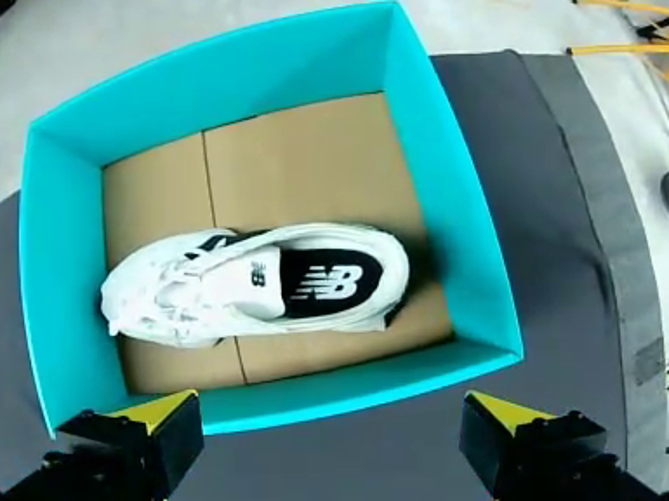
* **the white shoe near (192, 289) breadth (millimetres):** 74
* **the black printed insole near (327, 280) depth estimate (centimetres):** 30.6
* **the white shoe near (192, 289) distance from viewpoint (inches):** 10.7
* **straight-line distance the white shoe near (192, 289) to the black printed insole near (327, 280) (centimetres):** 11.2
